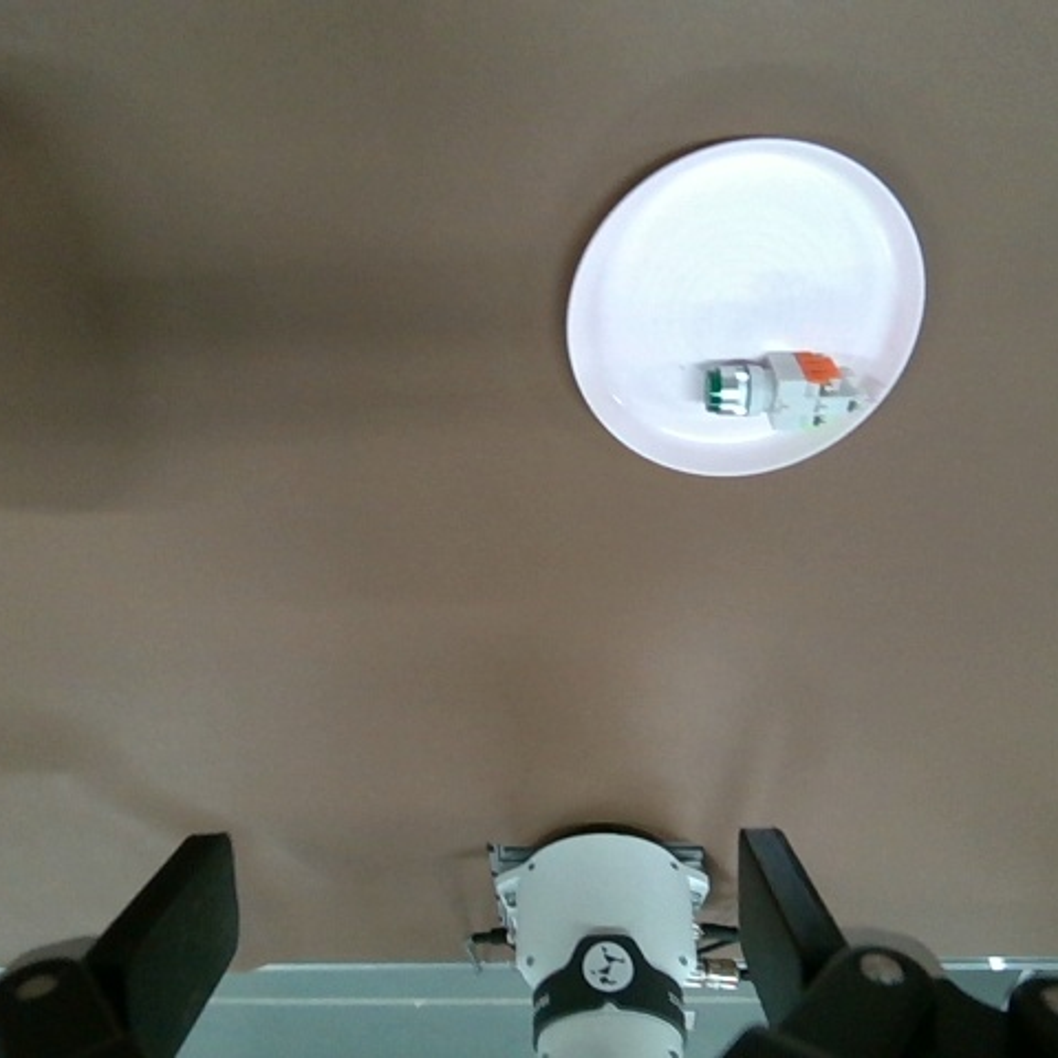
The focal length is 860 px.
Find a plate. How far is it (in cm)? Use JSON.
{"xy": [754, 247], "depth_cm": 43.6}
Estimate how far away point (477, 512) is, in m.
0.540
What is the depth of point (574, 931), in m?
0.671
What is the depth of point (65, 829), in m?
0.742
